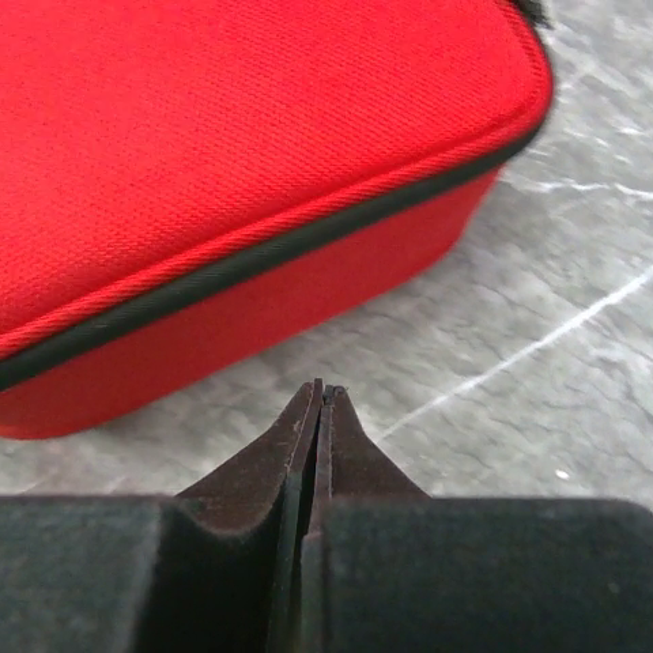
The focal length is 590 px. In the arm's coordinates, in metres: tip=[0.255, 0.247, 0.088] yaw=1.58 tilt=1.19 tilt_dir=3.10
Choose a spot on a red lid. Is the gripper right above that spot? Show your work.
Red lid: at (27, 153)
Going straight down, the gripper lands at: (309, 438)
Offset right in the image ≈ -0.071 m
Offset up in the image ≈ 0.051 m
Image right, in the arm's axes = (cos(yaw), sin(yaw)) = (cos(1.58), sin(1.58)) = (-0.009, 1.000)
Image up, in the arm's axes = (-sin(yaw), cos(yaw)) = (-1.000, -0.009)
Move = offset right × image right + offset up × image up = -0.071 × (-0.009, 1.000) + 0.051 × (-1.000, -0.009) = (-0.050, -0.071) m
New position = tip + move = (0.255, 0.247) + (-0.050, -0.071) = (0.205, 0.176) m
Length of the move = √((-0.050)² + (-0.071)²) = 0.087 m
Lined up (within 0.02 m)? 0.087 ≥ 0.02, so no
